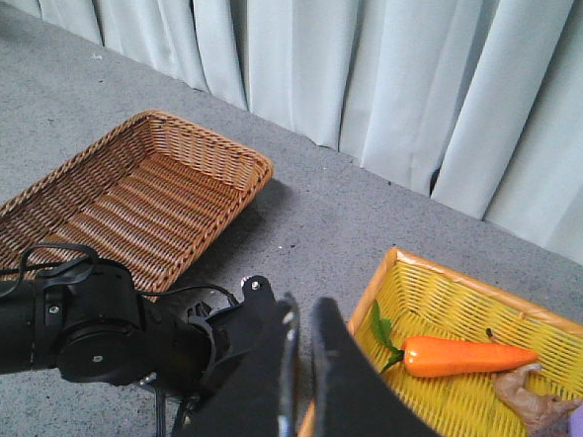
Q: I want to know how far the spot at (204, 173) is from the camera. Measure in centimeters.
A: 70.8 centimeters.
Q: I want to know how far the spot at (95, 153) is from the camera. Measure in centimeters.
A: 66.5 centimeters.
Q: I want to know how far the spot at (223, 69) is from the camera. Measure in centimeters.
A: 78.5 centimeters.
Q: I want to know how far the spot at (377, 396) is from the camera. Measure in centimeters.
A: 7.4 centimeters.
Q: I want to know how far the spot at (355, 286) is from the camera. Measure in centimeters.
A: 60.0 centimeters.
Q: I want to know how far the spot at (0, 260) is from the camera. Measure in centimeters.
A: 59.2 centimeters.
Q: How far off is the spot at (95, 153) from the spot at (223, 69)? Measure in centimeters.
A: 25.1 centimeters.
